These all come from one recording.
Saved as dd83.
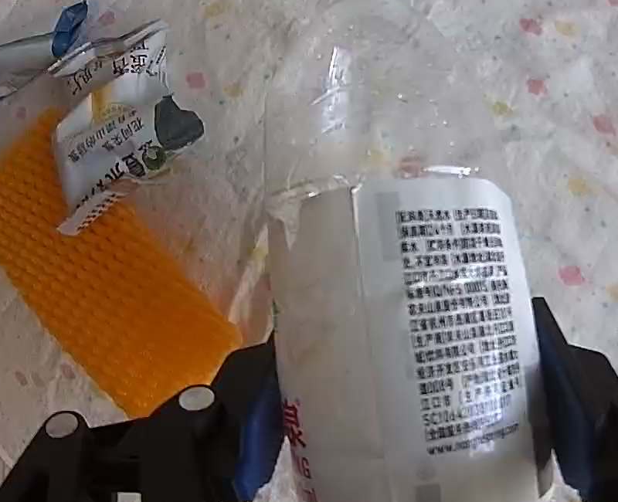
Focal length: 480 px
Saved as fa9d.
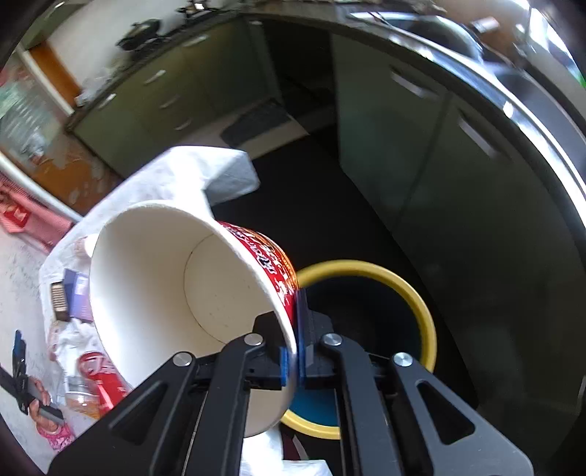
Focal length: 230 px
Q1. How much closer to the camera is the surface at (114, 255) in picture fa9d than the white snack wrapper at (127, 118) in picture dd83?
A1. 4.0 centimeters

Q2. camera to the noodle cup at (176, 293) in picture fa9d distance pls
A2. around 15.4 centimeters

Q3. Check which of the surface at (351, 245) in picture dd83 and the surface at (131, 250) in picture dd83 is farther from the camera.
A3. the surface at (131, 250) in picture dd83

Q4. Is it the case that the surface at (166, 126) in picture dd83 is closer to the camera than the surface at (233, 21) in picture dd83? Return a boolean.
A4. true

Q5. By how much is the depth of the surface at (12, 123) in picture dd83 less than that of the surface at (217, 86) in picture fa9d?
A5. 94.6 centimeters

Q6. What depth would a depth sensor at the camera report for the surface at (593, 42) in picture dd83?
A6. around 15.0 centimeters

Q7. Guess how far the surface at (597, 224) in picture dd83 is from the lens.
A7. around 15.0 centimeters

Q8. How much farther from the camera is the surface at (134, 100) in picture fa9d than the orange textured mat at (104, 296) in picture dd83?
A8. 76.9 centimeters

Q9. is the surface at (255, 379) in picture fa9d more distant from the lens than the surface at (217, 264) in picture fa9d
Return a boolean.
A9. false

